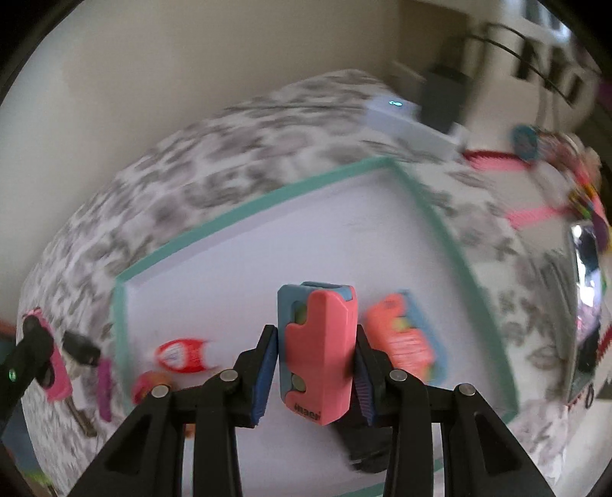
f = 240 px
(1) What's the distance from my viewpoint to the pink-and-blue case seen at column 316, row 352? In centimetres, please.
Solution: 9.5 cm
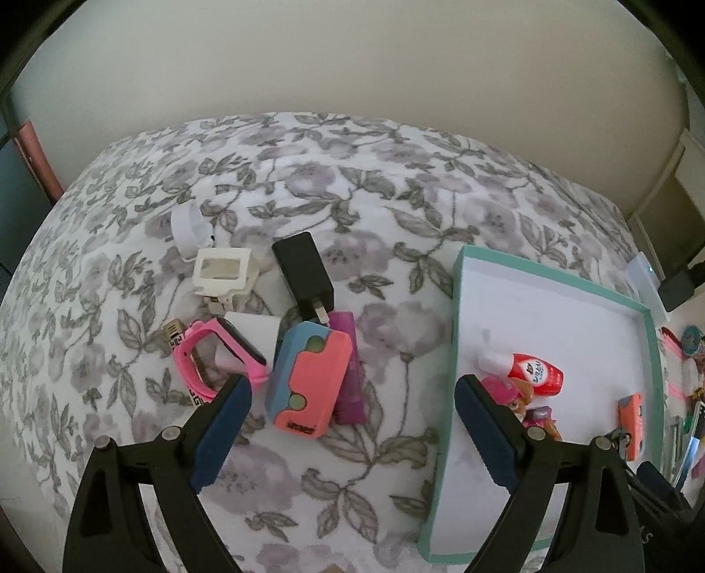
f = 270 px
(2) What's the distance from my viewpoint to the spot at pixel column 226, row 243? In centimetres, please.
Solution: 23.8 cm
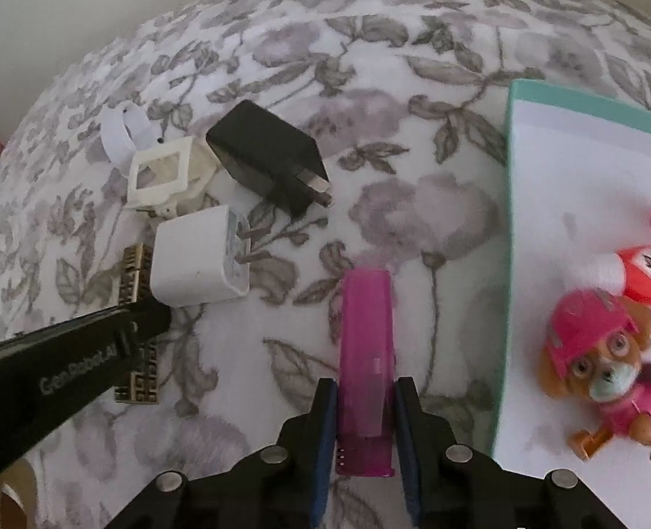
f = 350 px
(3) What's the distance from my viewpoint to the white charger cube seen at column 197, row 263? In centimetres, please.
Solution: 14.5 cm
